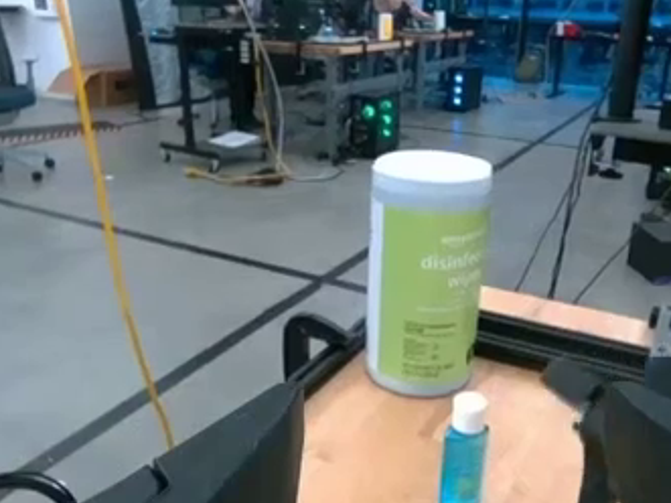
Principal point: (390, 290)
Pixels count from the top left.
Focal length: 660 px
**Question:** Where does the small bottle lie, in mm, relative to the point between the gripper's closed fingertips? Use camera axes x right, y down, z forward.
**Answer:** (44, 77, 345)

